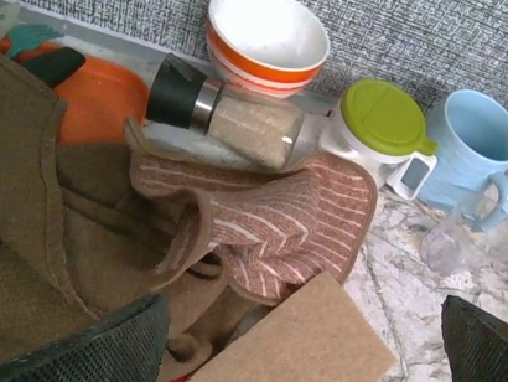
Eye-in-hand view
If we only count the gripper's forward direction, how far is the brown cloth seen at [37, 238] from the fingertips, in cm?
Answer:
10 cm.
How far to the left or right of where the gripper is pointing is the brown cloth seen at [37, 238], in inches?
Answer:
Left 6 in.
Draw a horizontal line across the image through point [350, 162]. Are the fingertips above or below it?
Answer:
Below.
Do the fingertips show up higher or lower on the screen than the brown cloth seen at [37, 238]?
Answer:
Lower.
